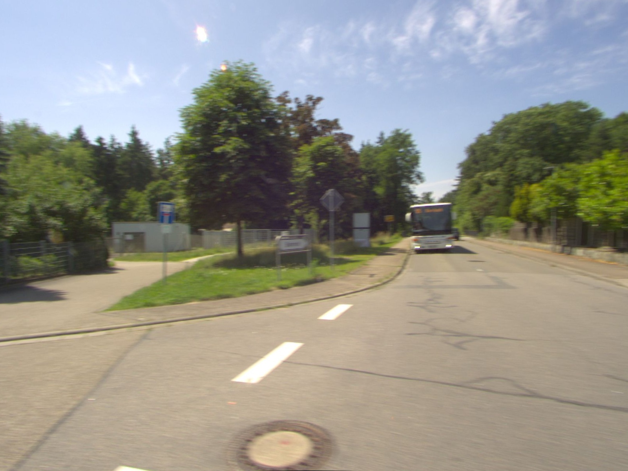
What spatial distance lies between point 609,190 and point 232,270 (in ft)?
53.5

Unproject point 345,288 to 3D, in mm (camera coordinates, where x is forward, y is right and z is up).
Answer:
(10518, 843, -1382)

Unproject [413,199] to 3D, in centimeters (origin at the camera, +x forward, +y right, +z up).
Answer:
(6942, 1783, 618)

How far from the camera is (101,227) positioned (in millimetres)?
21495

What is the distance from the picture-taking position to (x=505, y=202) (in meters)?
42.0

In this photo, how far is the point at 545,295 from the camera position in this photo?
9124mm

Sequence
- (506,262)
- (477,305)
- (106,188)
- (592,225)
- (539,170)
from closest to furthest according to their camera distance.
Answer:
(477,305)
(506,262)
(592,225)
(539,170)
(106,188)

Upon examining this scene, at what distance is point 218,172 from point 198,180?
4.21ft

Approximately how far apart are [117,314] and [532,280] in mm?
11462

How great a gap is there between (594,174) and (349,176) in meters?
14.8

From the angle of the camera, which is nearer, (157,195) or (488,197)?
(488,197)

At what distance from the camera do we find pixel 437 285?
36.9ft

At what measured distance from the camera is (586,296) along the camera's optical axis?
8.99 meters

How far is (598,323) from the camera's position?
20.6 ft

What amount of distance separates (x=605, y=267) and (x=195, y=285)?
14988mm

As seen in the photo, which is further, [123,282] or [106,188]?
[106,188]

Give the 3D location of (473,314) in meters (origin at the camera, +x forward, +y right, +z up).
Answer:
(6.97, 2.86, -1.37)

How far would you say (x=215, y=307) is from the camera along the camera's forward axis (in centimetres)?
789

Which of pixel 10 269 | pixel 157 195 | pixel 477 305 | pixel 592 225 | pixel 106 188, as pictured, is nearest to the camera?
pixel 477 305

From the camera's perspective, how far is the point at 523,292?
31.1 feet

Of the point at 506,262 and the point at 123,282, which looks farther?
the point at 506,262

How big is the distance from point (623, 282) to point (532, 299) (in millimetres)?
4770

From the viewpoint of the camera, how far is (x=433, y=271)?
15051 mm
